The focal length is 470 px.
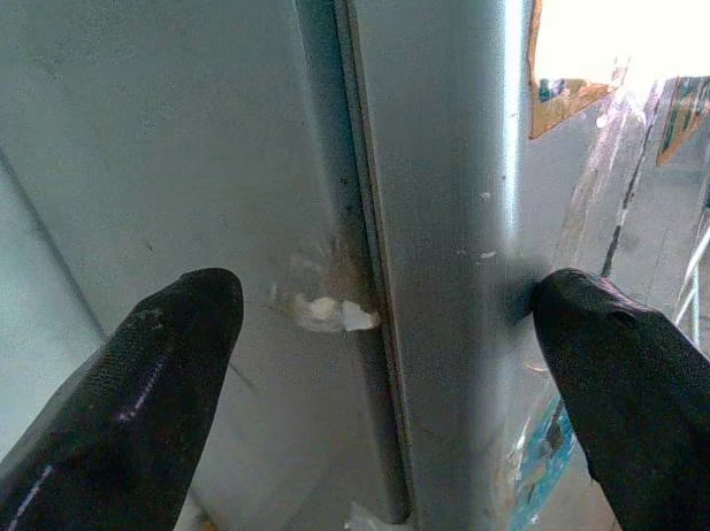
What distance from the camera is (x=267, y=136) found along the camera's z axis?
10.5 cm

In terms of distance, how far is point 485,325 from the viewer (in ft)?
0.314

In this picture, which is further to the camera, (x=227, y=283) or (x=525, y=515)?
(x=525, y=515)

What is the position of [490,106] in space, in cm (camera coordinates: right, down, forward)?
(2.2, -2.6, 7.6)

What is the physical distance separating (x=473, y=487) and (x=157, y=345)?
9.9 cm

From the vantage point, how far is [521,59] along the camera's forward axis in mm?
74

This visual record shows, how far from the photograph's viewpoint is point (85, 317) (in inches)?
20.38

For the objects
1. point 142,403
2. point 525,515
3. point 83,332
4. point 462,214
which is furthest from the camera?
point 83,332

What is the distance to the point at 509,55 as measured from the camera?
73mm

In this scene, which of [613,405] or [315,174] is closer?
[613,405]

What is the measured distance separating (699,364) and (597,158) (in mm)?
66

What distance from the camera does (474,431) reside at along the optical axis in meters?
0.113

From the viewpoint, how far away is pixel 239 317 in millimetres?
108

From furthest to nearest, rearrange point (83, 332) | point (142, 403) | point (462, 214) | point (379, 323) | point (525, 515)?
point (83, 332), point (525, 515), point (379, 323), point (462, 214), point (142, 403)

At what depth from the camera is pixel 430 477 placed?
136mm

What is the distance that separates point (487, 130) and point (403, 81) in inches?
0.64

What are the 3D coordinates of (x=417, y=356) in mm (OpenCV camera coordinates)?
(14, 21, 108)

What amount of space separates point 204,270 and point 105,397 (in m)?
0.047

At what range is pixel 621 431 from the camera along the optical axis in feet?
0.226

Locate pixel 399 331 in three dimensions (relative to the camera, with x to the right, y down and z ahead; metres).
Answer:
(0.010, 0.015, 0.108)

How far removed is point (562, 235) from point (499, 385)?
3.8 centimetres

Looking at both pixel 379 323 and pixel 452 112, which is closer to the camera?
pixel 452 112

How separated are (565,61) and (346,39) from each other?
0.132ft
